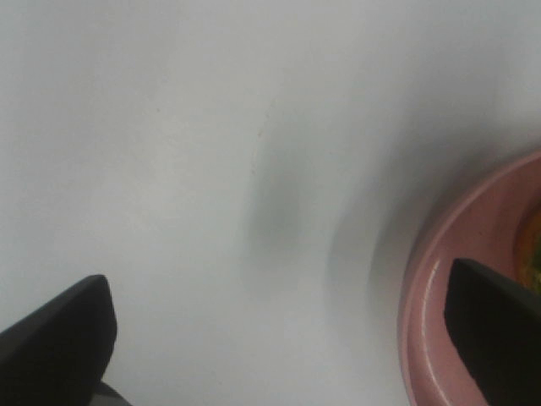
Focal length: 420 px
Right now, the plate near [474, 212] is 15.9 cm from the gripper tips.
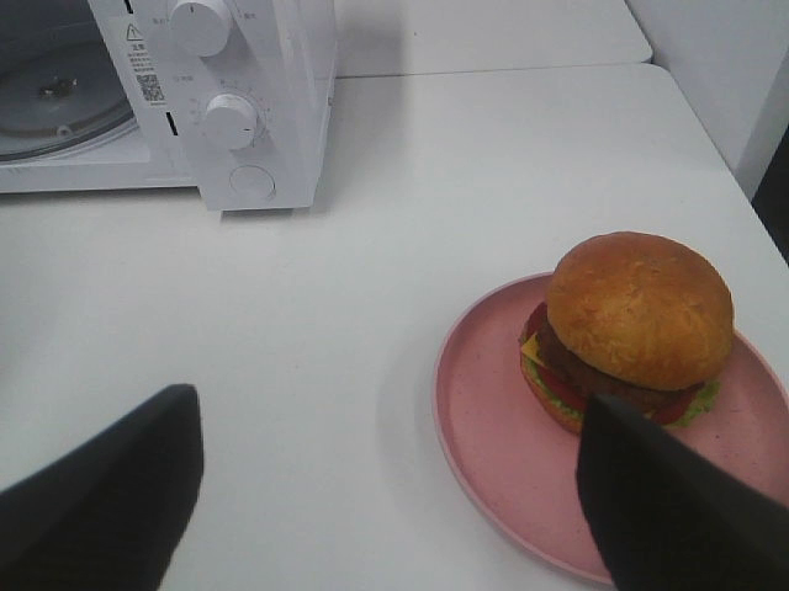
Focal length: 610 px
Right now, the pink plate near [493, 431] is 26.2 cm from the gripper tips.
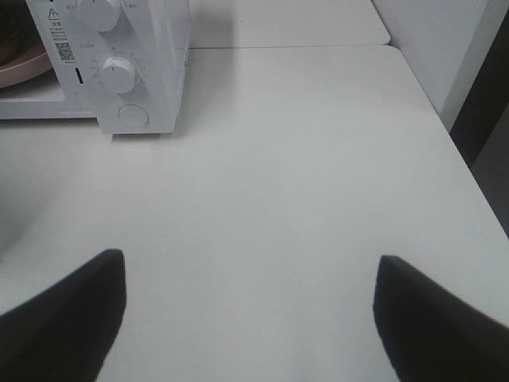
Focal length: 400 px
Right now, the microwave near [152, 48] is 37.3 cm from the gripper tips.
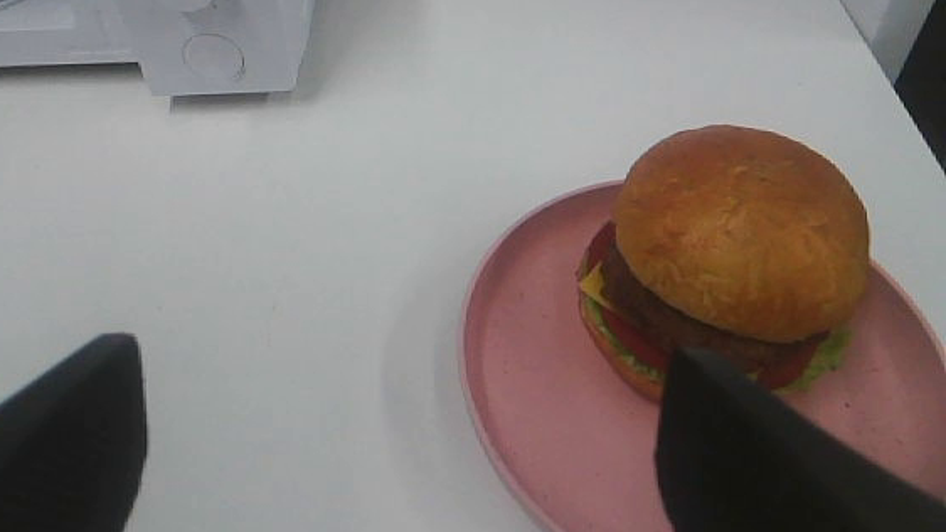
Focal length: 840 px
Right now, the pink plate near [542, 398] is 26.2 cm from the gripper tips.
